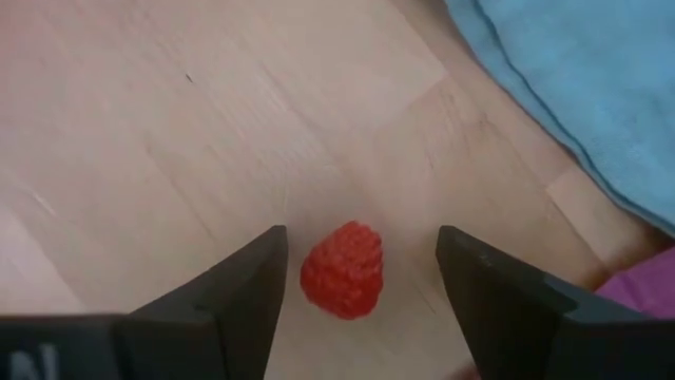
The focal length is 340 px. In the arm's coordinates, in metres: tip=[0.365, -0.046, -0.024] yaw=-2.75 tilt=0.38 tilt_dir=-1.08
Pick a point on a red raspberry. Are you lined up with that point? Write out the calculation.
Red raspberry: pixel (343, 268)
Spot straight below the gripper: (370, 244)
Gap right in the image ~ -0.008 m
Gap up in the image ~ -0.002 m
Image right, in the arm's axes = (cos(yaw), sin(yaw)) = (cos(-2.75), sin(-2.75)) = (-0.924, -0.382)
Image up, in the arm's axes = (-sin(yaw), cos(yaw)) = (0.382, -0.924)
Move = gap right * image right + gap up * image up = -0.008 * (-0.924, -0.382) + (-0.002) * (0.382, -0.924) = (0.007, 0.005) m
Target = tip + move = (0.365, -0.046) + (0.007, 0.005) = (0.372, -0.041) m
Length of the move = sqrt(0.007**2 + 0.005**2) = 0.009 m
Lined up (within 0.02 m)? 0.009 < 0.02, so yes
